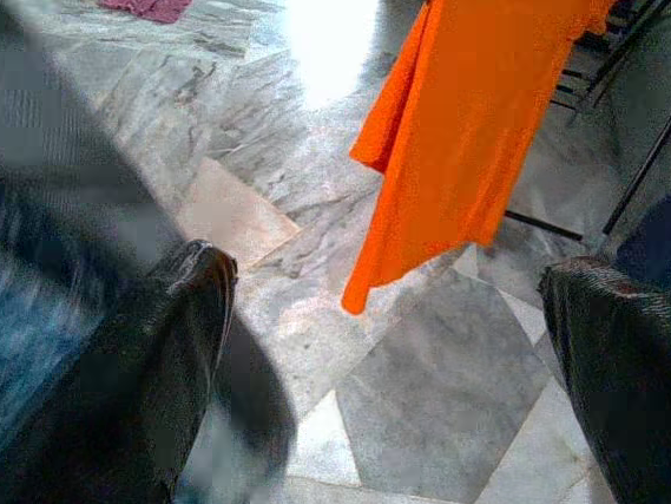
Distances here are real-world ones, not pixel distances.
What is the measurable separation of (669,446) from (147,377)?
0.232ft

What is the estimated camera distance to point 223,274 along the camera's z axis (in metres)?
0.095

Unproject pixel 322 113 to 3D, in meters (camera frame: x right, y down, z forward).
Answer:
(-0.036, -0.390, 1.353)

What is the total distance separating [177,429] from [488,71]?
2.019 ft

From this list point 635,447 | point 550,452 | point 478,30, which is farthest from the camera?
point 550,452

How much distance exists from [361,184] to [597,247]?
0.588 meters

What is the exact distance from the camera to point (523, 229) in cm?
117.2

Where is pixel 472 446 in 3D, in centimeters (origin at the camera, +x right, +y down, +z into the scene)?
(23.8, 33.9, 82.7)

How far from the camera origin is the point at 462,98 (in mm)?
604

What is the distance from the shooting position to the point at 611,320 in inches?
2.98

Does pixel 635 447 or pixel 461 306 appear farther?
pixel 461 306

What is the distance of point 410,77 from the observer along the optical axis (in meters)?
0.554

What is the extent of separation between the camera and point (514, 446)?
835 mm

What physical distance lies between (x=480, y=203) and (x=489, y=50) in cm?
32.3

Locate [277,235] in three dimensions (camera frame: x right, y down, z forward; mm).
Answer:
(-126, -37, 1052)

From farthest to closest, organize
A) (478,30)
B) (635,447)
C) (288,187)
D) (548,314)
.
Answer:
(288,187) → (478,30) → (548,314) → (635,447)

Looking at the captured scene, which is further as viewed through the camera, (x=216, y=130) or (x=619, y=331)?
(x=216, y=130)

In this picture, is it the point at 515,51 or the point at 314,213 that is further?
the point at 314,213

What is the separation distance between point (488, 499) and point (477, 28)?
0.707 meters

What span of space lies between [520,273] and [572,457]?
15.74 inches

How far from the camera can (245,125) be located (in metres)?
1.270

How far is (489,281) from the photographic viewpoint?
1055mm

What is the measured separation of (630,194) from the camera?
1062mm
